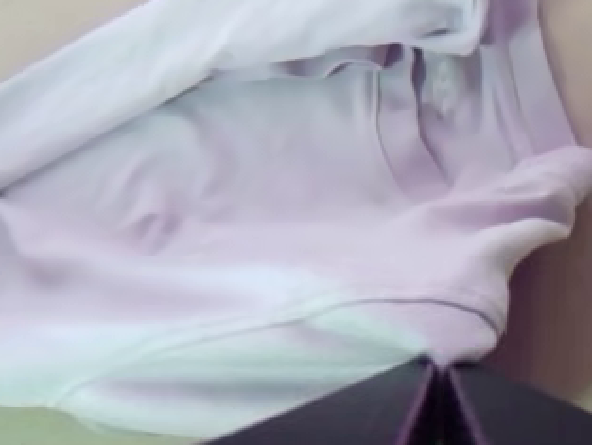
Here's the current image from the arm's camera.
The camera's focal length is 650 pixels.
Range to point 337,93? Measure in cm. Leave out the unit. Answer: 31.2
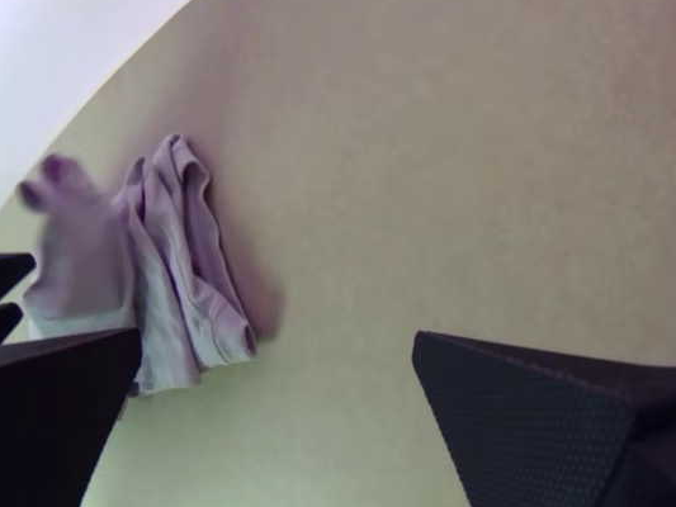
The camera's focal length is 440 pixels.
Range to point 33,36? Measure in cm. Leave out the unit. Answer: 29.7
